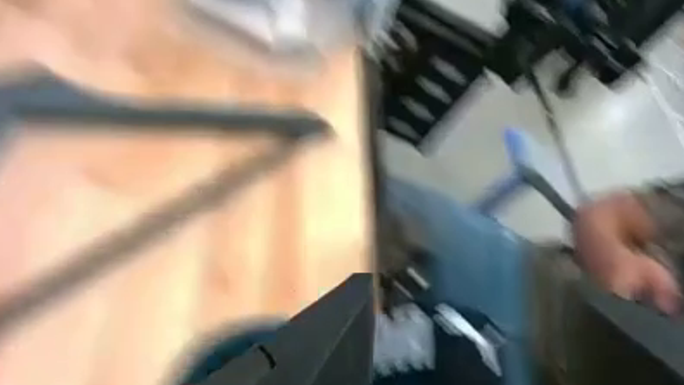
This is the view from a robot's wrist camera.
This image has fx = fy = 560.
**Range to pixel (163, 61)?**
22.5 inches.

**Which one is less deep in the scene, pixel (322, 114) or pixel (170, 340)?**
Pixel (170, 340).

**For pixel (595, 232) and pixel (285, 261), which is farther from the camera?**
Pixel (595, 232).

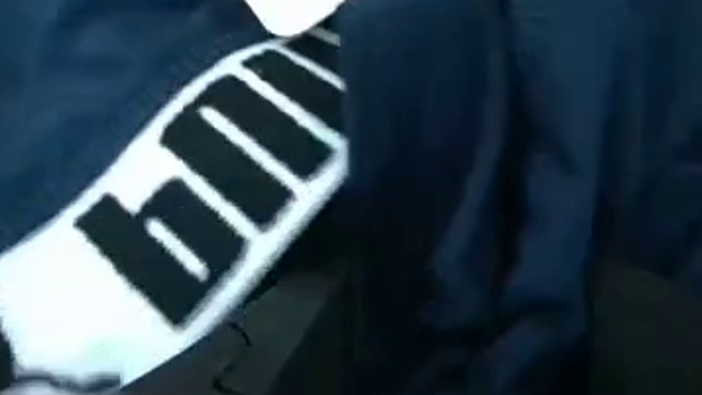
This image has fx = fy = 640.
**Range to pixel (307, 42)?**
4.3 inches.

